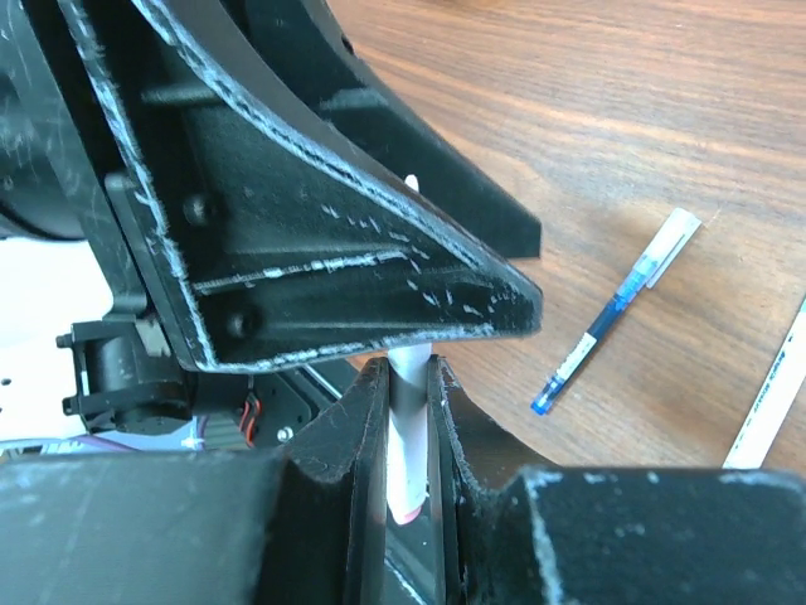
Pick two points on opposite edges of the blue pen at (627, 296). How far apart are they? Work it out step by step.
Real size ≈ 14.1 cm
Endpoints: (540, 413), (690, 213)
Size in the image = √((690 - 540)² + (413 - 213)²) = 250 px
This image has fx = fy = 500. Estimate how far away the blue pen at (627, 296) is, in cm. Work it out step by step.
Depth = focal length · real size / size in the image = 500 · 14.1 / 250 = 28.2 cm
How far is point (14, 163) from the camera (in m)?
0.12
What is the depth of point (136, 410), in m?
0.34
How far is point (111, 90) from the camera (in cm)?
8.8
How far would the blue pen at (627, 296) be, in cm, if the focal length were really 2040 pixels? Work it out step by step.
Depth = focal length · real size / size in the image = 2040 · 14.1 / 250 = 115.1 cm
